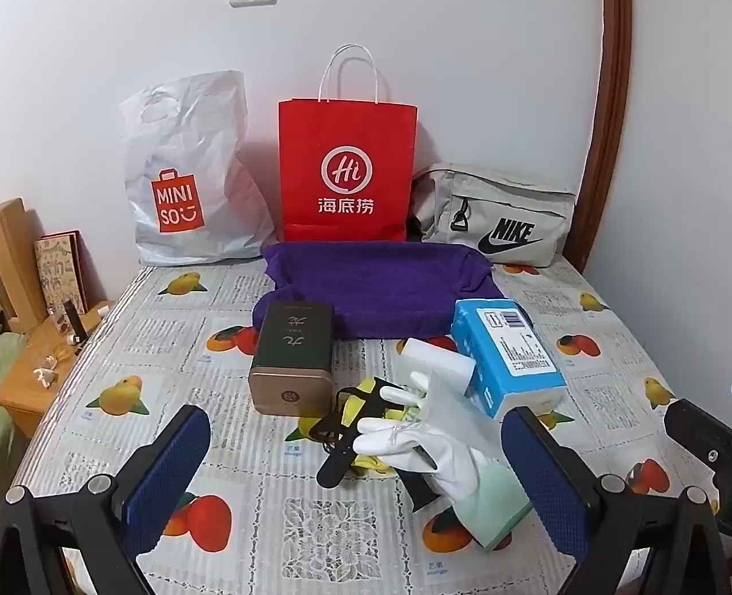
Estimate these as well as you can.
Operator: distance camera the blue tissue pack
(Unit: inches) Just the number. Not visible? Then just say n/a.
Robot: 14.1
Operator: which is nearer, the spot at pixel (237, 215) or the spot at pixel (270, 570)
Robot: spot at pixel (270, 570)
Operator: Checking: how far is the spot at pixel (261, 378) from the spot at pixel (254, 432) (inches)? Just the number.
Robot: 2.4
Operator: Where in the image can you see a black strap? Not visible? Then just say n/a.
Robot: (342, 441)
Operator: Point to a dark tin box. Not visible? Then just say n/a.
Robot: (294, 361)
